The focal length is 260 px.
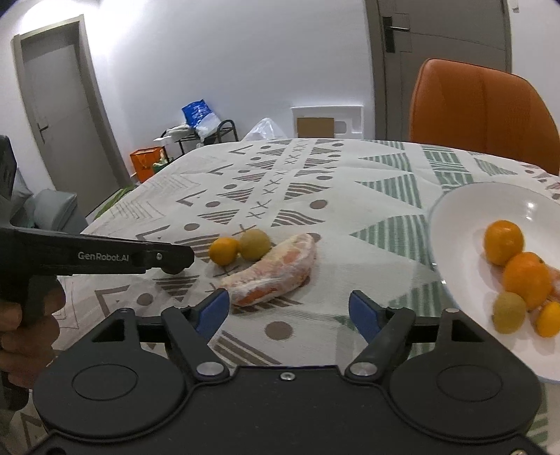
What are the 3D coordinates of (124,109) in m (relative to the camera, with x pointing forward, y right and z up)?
(2.028, -1.633, 1.213)

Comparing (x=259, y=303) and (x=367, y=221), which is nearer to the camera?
(x=259, y=303)

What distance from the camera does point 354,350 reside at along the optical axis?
0.144 meters

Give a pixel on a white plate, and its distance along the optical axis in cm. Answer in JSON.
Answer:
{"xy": [455, 217], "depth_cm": 18.6}

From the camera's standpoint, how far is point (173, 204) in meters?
0.324

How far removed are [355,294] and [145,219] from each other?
0.287 m

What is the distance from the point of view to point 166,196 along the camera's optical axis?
352 mm

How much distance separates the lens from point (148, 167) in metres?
2.168

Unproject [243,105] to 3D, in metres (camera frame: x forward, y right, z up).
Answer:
(1.686, -0.313, 0.887)

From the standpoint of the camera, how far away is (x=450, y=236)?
175 millimetres

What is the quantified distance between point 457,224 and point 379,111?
1468 millimetres

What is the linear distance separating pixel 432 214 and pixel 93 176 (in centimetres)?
287.1

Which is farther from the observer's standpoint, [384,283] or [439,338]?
[384,283]

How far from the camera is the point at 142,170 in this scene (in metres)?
2.235

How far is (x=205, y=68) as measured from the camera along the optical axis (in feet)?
5.152

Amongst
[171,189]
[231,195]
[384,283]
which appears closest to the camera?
[384,283]

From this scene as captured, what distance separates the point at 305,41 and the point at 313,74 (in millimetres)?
223

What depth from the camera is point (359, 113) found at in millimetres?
1440
